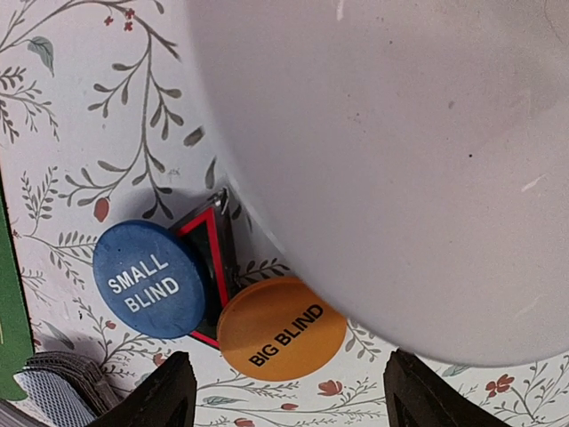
Find out if the blue button at x=152, y=278 is farther than 6 centimetres from the camera
True or false?
true
Find out if the point at x=485, y=326 is farther than 20 centimetres from the camera
True or false?
false
Find out if the point at x=393, y=181 is farther than 4 centimetres from the camera
True or false?
true
Find out if the point at x=441, y=311 is farther than 20 centimetres from the camera
True or false?
false
Find out if the point at x=233, y=379 is farther than 24 centimetres from the camera
True or false?
false
Find out if the point at x=337, y=126 is farther than 20 centimetres from the camera
True or false?
false
